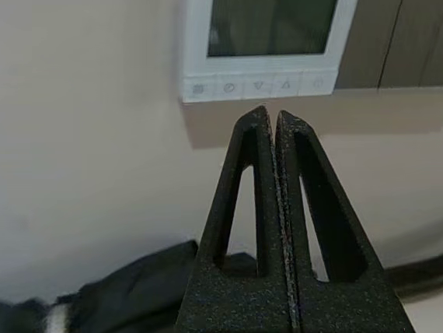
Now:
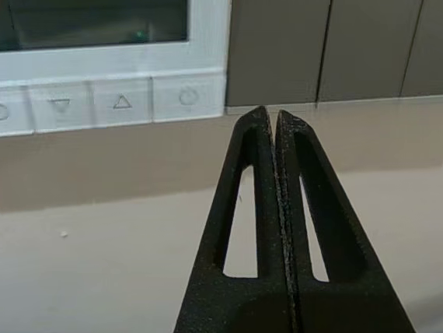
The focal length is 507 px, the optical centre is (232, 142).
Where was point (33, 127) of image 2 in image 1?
[242, 96]
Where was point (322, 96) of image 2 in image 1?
[382, 85]
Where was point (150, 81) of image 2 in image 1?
[301, 74]
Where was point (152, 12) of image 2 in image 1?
[310, 40]
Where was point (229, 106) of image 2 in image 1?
[336, 88]
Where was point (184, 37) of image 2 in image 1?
[322, 52]
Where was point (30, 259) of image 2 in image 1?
[200, 179]
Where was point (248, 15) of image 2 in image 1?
[352, 42]
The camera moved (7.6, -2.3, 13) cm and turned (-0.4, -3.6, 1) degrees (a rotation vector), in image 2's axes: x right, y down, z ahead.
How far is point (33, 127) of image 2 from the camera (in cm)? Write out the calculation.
Match in image 1: (242, 96)
Lens distortion: small
Without the rotation = (242, 96) rotated by (0.4, 3.6, -1) degrees = (273, 92)
Disparity in x = 273 - 33 = 240 px
Pixels from centre = 273 - 232 = 41 px
Depth = (focal length * move right - pixels from centre * move ahead) / disparity = (507 * 7.6 - 41 * 13) / 240 = (3853.2 - 533) / 240 = 3320.2 / 240 = 13.8 cm
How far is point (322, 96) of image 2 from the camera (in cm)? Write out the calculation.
Match in image 1: (382, 85)
Lens distortion: small
Without the rotation = (382, 85) rotated by (0.4, 3.6, -1) degrees = (416, 77)
Disparity in x = 416 - 322 = 94 px
Pixels from centre = 416 - 232 = 184 px
Depth = (focal length * move right - pixels from centre * move ahead) / disparity = (507 * 7.6 - 184 * 13) / 94 = (3853.2 - 2392) / 94 = 1461.2 / 94 = 15.5 cm
